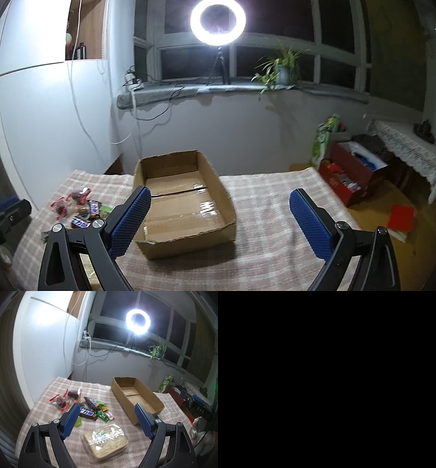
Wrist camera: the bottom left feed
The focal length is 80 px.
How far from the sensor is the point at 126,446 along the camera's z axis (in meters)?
0.177

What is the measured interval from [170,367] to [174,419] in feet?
2.758

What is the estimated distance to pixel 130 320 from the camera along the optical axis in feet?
2.155

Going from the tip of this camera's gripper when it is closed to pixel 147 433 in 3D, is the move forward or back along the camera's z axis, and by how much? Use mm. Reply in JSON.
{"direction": "back", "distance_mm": 65}

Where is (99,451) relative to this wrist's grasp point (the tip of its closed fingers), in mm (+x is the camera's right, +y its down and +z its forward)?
(-18, 124, 8)

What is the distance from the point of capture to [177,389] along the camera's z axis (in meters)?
0.839

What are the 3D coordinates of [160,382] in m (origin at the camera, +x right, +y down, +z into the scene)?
(0.734, 0.019, 0.988)

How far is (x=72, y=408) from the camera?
3.62 inches

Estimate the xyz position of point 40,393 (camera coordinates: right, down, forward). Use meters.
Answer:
(-0.309, 0.053, 0.290)

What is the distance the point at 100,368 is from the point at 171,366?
941 mm

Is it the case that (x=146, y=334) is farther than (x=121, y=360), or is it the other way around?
(x=146, y=334)

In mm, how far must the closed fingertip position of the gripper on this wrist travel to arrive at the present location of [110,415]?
187

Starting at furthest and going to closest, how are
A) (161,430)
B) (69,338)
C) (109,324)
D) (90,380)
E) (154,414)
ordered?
(109,324) → (90,380) → (69,338) → (154,414) → (161,430)

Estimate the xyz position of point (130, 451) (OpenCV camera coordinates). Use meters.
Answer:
(0.069, 0.208, 0.180)

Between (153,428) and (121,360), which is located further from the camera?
(121,360)

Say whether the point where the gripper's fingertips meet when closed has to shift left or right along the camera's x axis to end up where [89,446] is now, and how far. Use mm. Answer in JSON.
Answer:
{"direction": "left", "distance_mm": 41}

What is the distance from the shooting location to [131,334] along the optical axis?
134.9 centimetres

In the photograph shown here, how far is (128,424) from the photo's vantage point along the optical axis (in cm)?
27.2

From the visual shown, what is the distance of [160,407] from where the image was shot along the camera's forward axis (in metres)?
0.322

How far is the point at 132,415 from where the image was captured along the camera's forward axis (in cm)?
28.2

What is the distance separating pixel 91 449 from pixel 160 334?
2.042m

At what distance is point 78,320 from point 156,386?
1.209 meters

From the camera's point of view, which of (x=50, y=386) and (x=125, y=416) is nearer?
(x=125, y=416)

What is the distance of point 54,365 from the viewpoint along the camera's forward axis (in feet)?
1.313

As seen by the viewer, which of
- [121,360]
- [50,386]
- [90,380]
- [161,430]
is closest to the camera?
[161,430]

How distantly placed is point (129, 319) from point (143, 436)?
93.1 cm

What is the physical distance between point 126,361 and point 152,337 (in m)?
1.154
